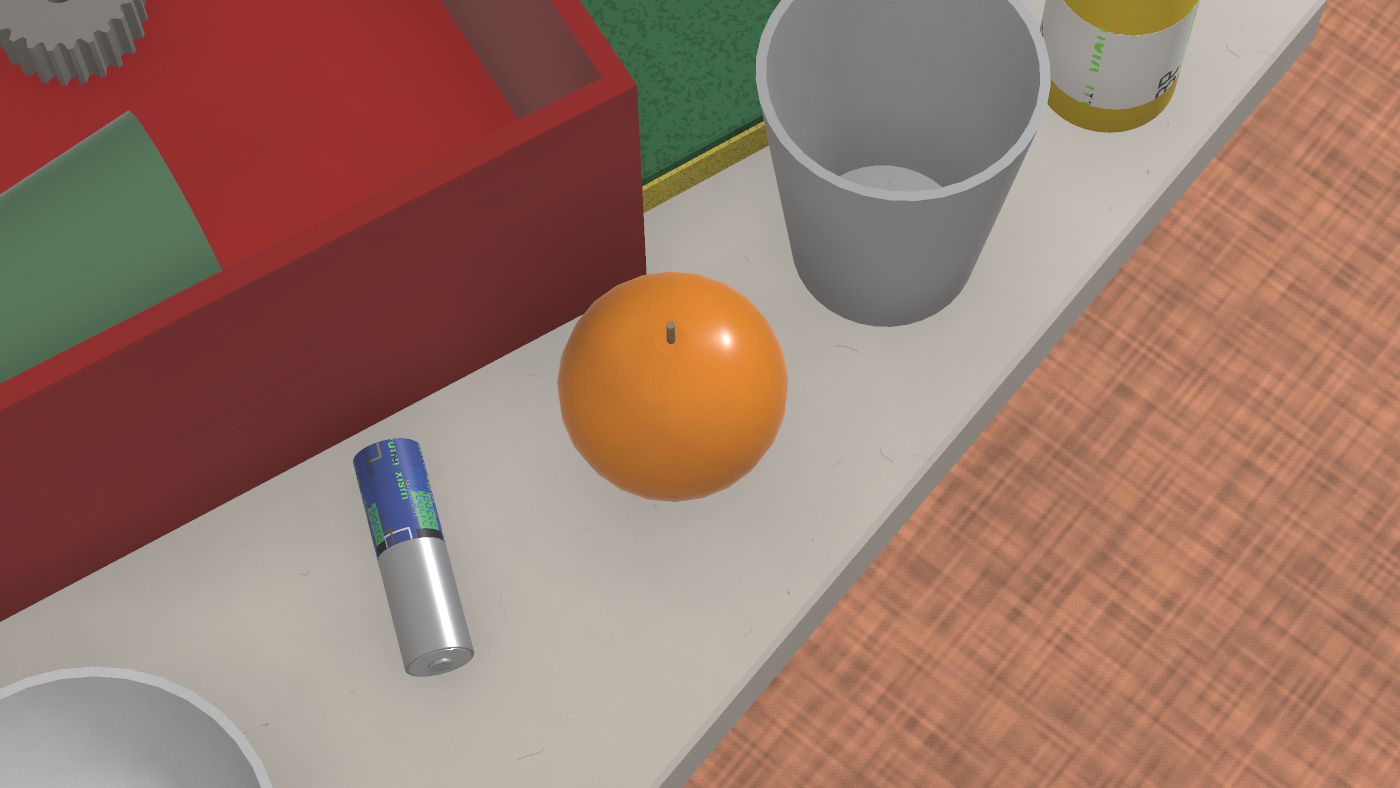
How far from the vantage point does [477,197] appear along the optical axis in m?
0.801

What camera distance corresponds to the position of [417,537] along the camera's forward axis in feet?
2.780

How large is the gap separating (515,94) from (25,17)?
0.528 ft

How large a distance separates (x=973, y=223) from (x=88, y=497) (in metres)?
0.269

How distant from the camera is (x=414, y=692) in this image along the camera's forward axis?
849 millimetres

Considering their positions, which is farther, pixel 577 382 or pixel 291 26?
pixel 291 26

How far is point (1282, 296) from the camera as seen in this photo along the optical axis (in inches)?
64.38

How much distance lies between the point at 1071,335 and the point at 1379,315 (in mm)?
177

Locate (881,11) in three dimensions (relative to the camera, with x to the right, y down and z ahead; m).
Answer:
(0.054, -0.114, 0.853)

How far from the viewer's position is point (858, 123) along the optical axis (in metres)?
0.897

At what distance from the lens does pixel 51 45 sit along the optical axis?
3.003ft

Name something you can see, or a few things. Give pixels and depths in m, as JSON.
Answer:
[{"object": "battery", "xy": [413, 557], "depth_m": 0.844}]

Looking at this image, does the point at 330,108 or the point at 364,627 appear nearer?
the point at 364,627

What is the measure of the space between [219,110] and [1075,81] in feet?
0.909

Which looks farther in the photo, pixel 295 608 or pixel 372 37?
pixel 372 37

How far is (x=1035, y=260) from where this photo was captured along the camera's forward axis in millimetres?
908

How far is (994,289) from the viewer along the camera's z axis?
904mm

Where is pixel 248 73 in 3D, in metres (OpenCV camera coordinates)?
(-0.148, -0.105, 0.936)
